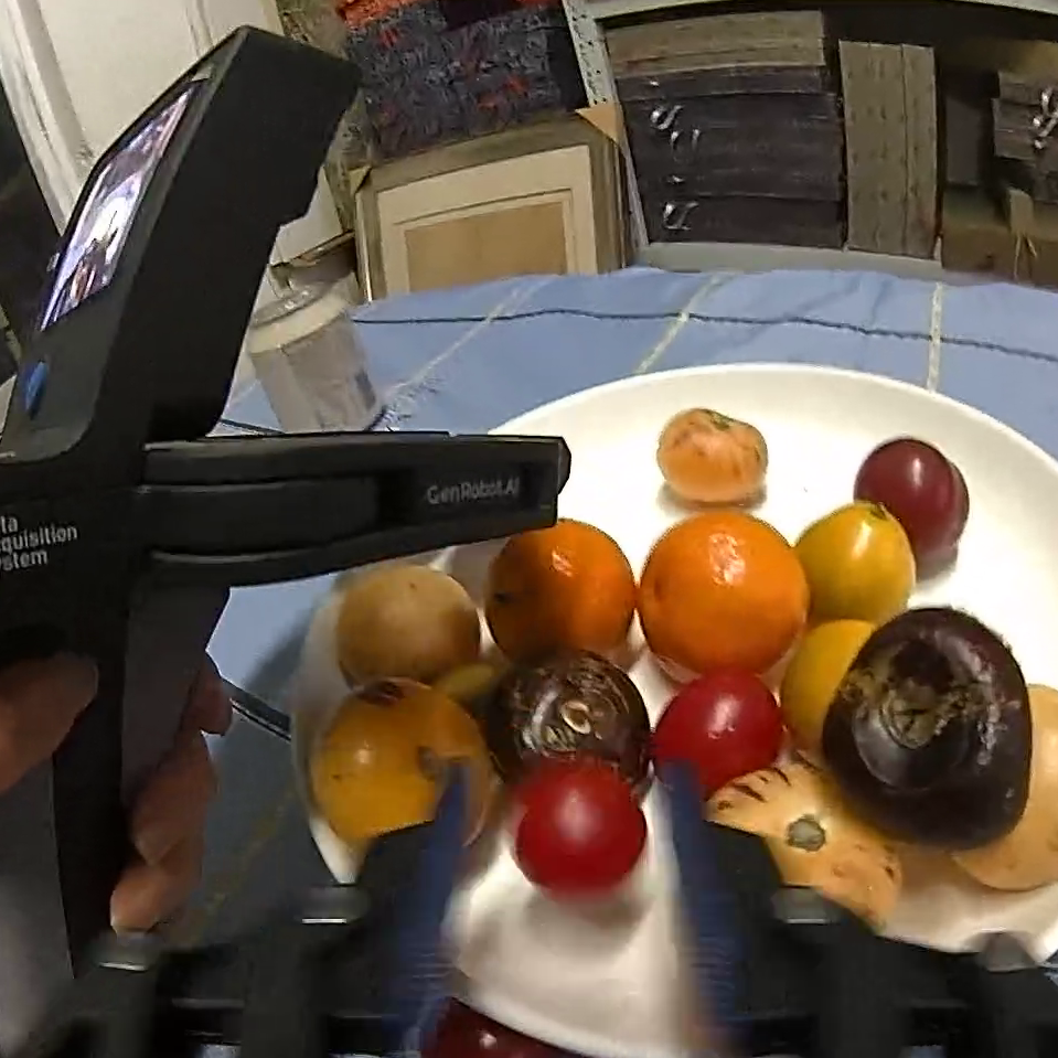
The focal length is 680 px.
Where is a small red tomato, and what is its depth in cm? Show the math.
Position in the image: (719, 728)
Edges: (655, 759), (777, 701)
Size in pixels = √((777 − 655)² + (759 − 701)²) = 135 px
Physical size ≈ 3.2 cm
Depth = focal length × physical size / size in pixels = 680 × 3.2 / 135 = 16.1 cm
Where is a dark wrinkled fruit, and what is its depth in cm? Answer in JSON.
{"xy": [928, 718], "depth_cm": 11.0}
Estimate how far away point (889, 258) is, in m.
0.974
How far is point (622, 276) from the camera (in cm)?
47.6
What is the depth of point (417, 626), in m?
0.194
